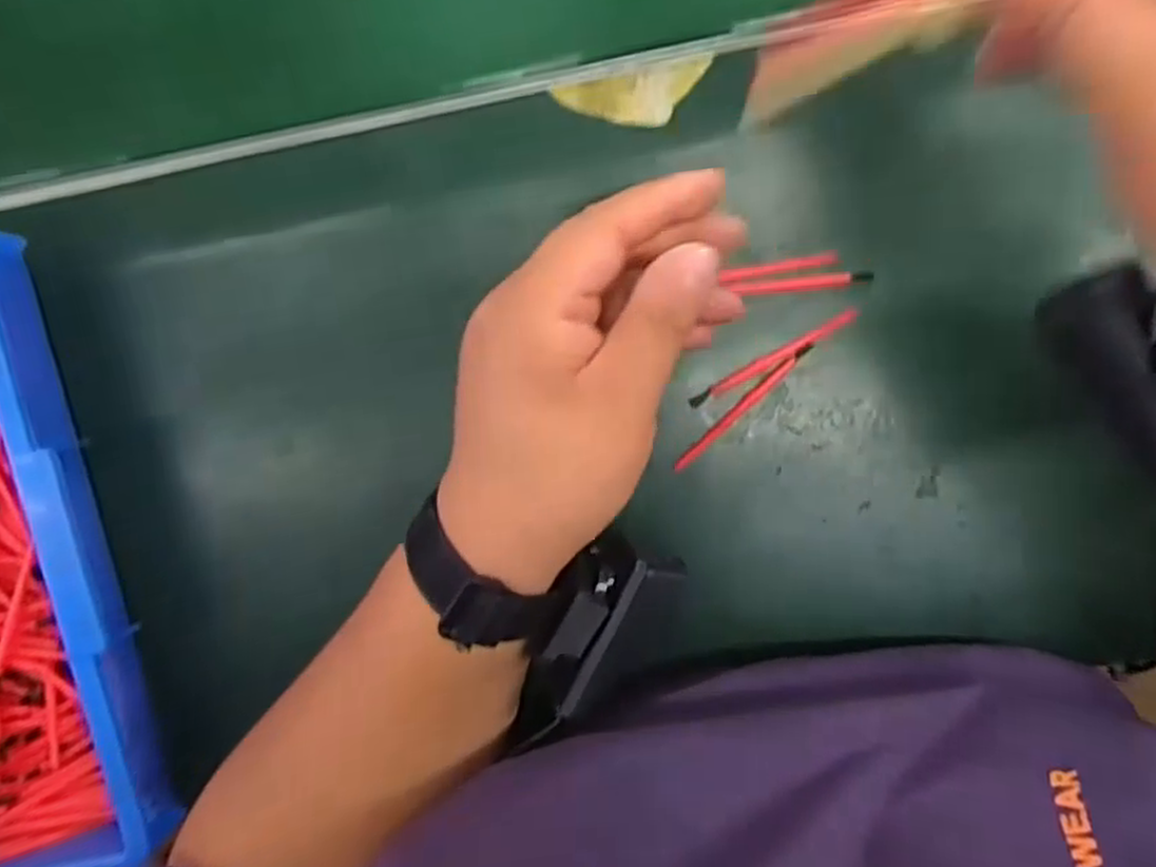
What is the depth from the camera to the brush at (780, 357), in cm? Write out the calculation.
Edges: (688, 404), (856, 314)
True span across the view: about 8.4 cm
Span in pixels = sqrt((856 - 688)^2 + (404 - 314)^2) = 191 px
Focal length: about 810 px
Distance from the camera = focal length * true span / span in pixels = 810 * 8.4 / 191 = 35.6 cm
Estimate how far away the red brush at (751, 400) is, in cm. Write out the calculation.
Edges: (673, 469), (811, 345)
True span across the view: about 8.2 cm
Span in pixels = sqrt((811 - 673)^2 + (469 - 345)^2) = 186 px
Distance from the camera = focal length * true span / span in pixels = 810 * 8.2 / 186 = 35.7 cm
